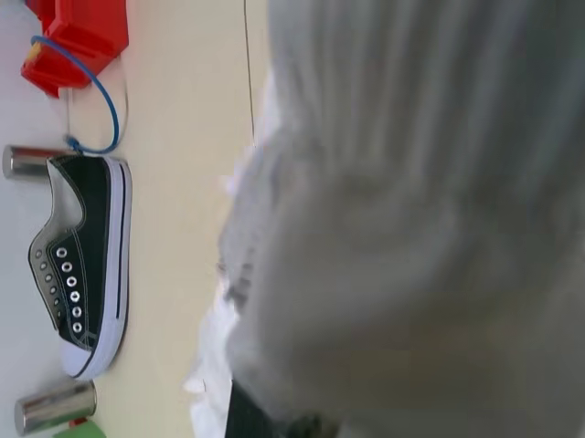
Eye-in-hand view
Query: Does point column 168, row 225 appear closer to the camera than point column 77, row 313 in this picture? Yes or no?
Result: yes
Query: Kindly provide the distance between point column 129, row 66 and point column 162, row 37. Measure in m.
Result: 0.077 m
Query: Tell me the distance from the viewpoint to point column 37, row 422. Measure in m.
Result: 0.434 m
Query: What depth would a depth sensor at the camera report for point column 61, row 256, in m?
Result: 0.405 m
Query: Point column 120, row 399 — depth, in m?
Result: 0.417 m
Query: How far off is point column 129, row 66 from whoever took this picture, in m?
Result: 0.427 m
Query: Work out how far point column 61, row 256 is from point column 120, row 399. Measure in m.
Result: 0.179 m
